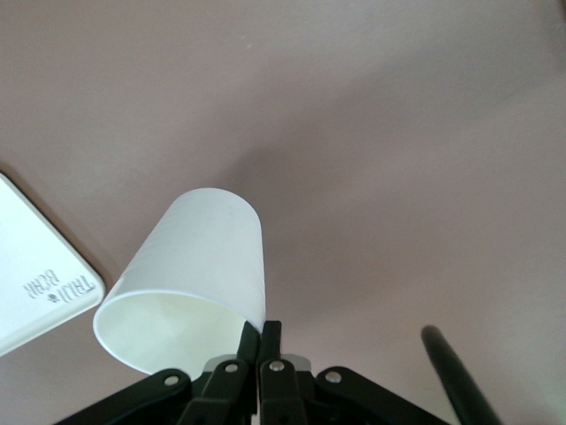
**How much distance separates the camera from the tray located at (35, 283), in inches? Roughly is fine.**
It's 18 in away.

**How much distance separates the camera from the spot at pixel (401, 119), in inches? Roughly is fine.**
It's 13 in away.

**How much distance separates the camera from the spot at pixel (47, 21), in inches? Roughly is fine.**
It's 13 in away.

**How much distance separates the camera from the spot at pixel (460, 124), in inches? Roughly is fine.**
It's 13 in away.

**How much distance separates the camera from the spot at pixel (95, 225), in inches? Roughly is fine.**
It's 17 in away.

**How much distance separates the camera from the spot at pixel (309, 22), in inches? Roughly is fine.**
It's 12 in away.

